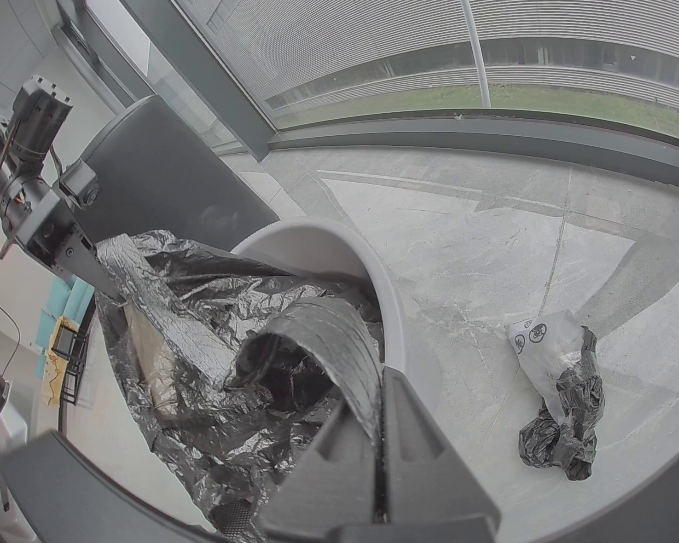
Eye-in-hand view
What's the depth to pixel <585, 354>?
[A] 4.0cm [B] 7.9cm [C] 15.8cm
C
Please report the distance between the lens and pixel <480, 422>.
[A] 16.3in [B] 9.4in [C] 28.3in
B
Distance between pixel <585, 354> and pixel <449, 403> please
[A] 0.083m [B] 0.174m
B
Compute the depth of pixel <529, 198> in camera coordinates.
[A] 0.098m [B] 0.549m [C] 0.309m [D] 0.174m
C
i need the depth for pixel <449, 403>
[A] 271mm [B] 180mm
A
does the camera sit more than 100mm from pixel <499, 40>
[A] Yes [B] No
A
